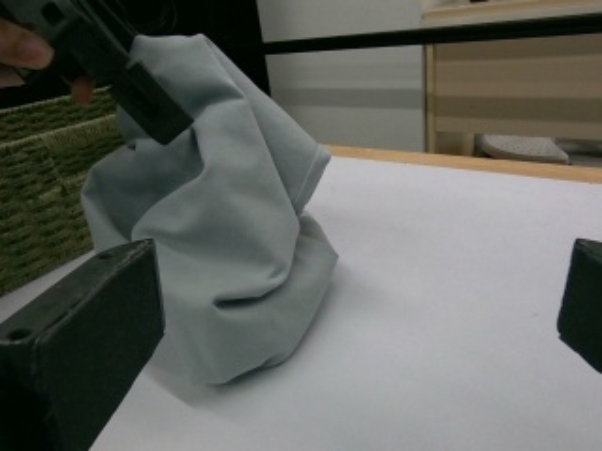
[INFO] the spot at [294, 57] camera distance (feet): 6
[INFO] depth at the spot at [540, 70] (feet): 4
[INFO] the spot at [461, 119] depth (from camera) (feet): 5
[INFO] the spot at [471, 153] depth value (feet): 6
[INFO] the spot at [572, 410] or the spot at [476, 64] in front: spot at [572, 410]
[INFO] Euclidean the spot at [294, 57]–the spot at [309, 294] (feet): 5
